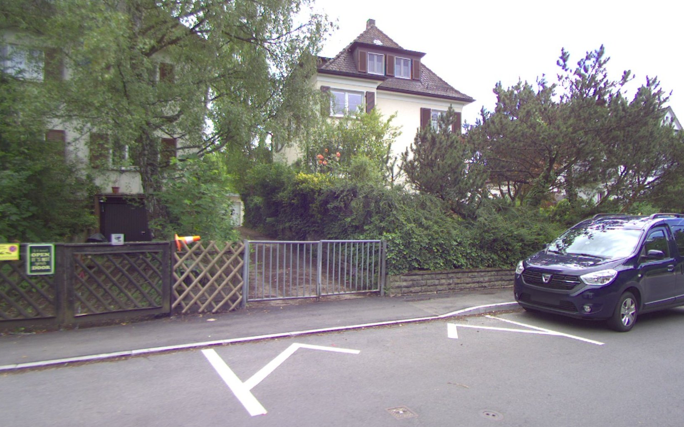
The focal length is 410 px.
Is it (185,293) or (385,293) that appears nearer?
(185,293)

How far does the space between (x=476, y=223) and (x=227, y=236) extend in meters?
5.59

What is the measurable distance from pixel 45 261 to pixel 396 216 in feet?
20.0

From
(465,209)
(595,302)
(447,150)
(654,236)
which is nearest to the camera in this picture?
(595,302)

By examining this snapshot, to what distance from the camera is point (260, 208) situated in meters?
19.0

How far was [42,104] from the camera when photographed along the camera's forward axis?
598 centimetres

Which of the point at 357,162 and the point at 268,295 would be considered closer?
the point at 268,295

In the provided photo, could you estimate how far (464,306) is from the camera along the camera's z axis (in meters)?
7.20

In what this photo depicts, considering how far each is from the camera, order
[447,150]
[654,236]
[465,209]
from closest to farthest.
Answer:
[654,236] → [465,209] → [447,150]

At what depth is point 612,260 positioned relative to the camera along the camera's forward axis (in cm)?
639

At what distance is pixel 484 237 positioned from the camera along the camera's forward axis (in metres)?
9.48

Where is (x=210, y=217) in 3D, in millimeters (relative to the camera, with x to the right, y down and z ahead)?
(-2309, 65, 7101)

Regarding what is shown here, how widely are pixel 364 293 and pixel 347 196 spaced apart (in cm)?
287

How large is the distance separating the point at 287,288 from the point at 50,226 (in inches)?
282

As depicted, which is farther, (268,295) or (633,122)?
(633,122)

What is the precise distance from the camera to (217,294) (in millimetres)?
6587

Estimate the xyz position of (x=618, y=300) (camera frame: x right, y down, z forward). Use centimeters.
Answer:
(419, 128, 628)

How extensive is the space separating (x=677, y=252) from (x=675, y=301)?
832mm

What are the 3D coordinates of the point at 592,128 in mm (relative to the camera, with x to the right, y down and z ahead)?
(7060, -2308, 11799)

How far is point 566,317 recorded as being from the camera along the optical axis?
22.6 feet

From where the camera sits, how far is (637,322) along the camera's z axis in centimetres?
674

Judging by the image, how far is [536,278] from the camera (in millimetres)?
6715

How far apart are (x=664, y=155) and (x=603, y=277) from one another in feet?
34.0
